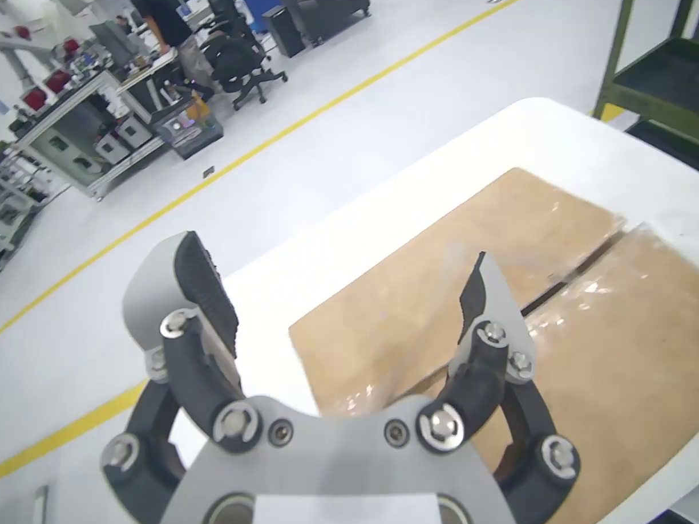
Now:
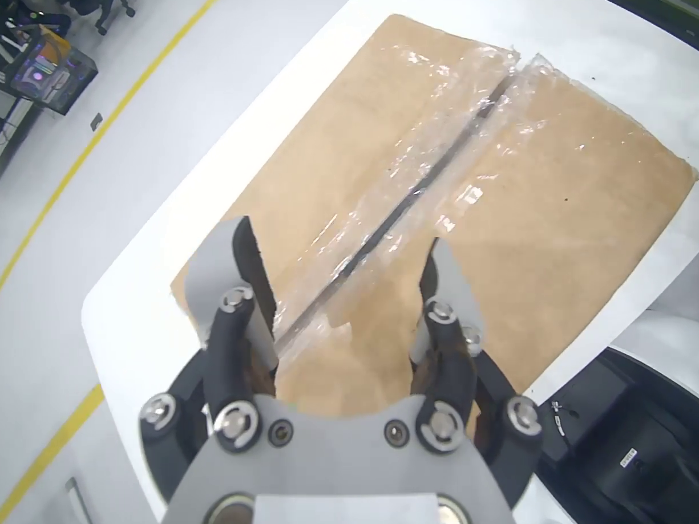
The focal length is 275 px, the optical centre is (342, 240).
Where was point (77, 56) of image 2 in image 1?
[211, 120]
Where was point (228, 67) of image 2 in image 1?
[328, 156]
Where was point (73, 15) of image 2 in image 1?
[218, 90]
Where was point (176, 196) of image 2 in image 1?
[281, 250]
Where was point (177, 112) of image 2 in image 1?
[276, 180]
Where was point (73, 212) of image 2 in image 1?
[161, 236]
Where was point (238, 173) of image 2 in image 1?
[341, 244]
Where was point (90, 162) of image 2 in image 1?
[191, 201]
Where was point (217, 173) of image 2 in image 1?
[323, 240]
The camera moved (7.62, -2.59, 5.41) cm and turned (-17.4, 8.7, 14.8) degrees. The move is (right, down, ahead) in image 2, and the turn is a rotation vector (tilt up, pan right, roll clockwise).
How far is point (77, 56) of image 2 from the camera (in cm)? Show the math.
Match in image 1: (211, 120)
Lens distortion: too large to triangulate
Depth by eye: about 184.0 cm
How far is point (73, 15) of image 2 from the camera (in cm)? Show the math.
Match in image 1: (218, 90)
Lens distortion: too large to triangulate
Depth by eye: about 222.9 cm
